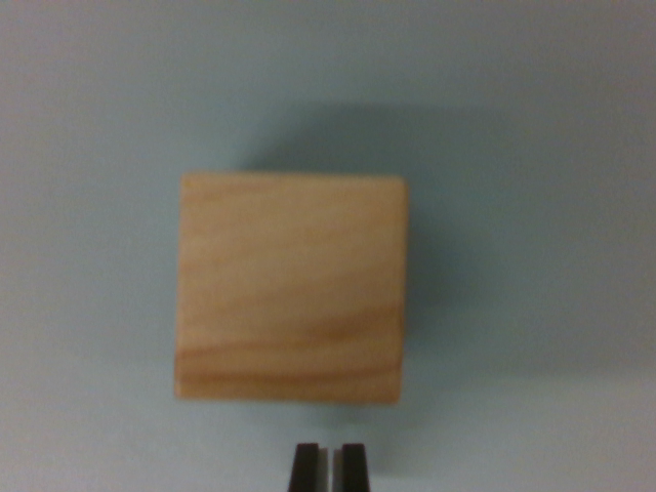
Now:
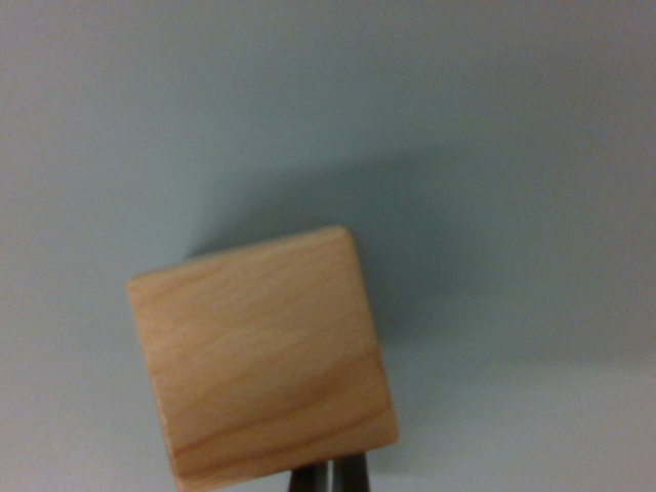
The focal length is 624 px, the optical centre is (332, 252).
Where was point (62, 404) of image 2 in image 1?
[66, 71]
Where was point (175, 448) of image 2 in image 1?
moved
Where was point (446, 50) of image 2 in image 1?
out of view
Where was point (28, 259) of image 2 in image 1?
out of view
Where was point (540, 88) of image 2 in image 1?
out of view
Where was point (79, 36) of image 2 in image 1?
out of view
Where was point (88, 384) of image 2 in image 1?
[92, 51]
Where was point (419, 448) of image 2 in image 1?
[427, 123]
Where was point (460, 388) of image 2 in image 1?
[470, 60]
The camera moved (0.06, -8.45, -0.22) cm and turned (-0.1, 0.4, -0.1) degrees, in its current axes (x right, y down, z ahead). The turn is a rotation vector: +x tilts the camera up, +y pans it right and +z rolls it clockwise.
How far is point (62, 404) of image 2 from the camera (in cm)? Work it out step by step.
In image 1: (66, 71)
Lens distortion: small
With the camera's turn undone = (66, 71) rotated by (0.1, -0.4, 0.1) degrees = (61, 69)
Shift in y = 69 - 404 = -335 px
Pixels from centre = 69 - 252 = -183 px
Depth = (focal length × move down - pixels from centre × move ahead) / shift = (624 × (-8.45) - (-183) × (-0.22)) / (-335) = (-5272.8 - 40.26) / (-335) = -5313.06 / (-335) = 15.9 cm
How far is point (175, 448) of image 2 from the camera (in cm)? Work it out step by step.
In image 1: it moved, so can't triangulate
Estimated depth ≈ 11.6 cm
